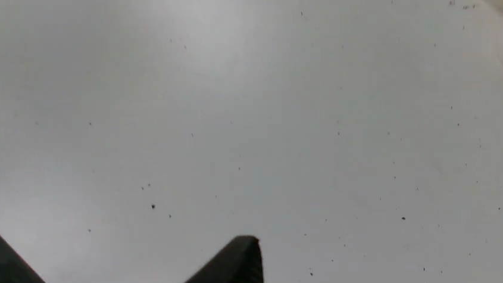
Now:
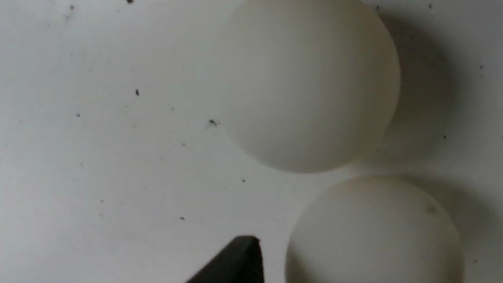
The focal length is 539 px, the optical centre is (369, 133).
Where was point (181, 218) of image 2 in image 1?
[435, 40]
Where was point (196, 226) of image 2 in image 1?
[441, 44]
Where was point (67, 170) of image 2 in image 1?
[385, 19]
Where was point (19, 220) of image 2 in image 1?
[360, 43]
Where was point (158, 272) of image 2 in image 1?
[422, 66]
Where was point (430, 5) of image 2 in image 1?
out of view
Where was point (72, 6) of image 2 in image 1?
out of view
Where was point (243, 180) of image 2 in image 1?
[464, 22]
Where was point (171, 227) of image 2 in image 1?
[429, 45]
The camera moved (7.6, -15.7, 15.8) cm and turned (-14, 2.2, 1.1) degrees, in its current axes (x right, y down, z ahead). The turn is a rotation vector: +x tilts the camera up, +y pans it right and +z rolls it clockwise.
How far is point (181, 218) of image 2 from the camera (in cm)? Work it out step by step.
Same point in image 1: (435, 40)
Lens distortion: small
With the camera's turn undone = (435, 40) rotated by (14, -2.2, -1.1) degrees = (415, -105)
Parallax in y = -105 − 218 = -323 px
Pixels from centre = -105 − 133 = -238 px
Depth = (focal length × move down − pixels from centre × move ahead) / parallax = (539 × (-15.7) − (-238) × 15.8) / (-323) = (-8462.3 − (-3760.4)) / (-323) = -4701.9 / (-323) = 14.6 cm
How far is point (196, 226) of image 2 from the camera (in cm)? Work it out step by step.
Same point in image 1: (441, 44)
Lens distortion: small
With the camera's turn undone = (441, 44) rotated by (14, -2.2, -1.1) degrees = (421, -101)
Parallax in y = -101 − 226 = -327 px
Pixels from centre = -101 − 133 = -234 px
Depth = (focal length × move down − pixels from centre × move ahead) / parallax = (539 × (-15.7) − (-234) × 15.8) / (-327) = (-8462.3 − (-3697.2)) / (-327) = -4765.1 / (-327) = 14.6 cm
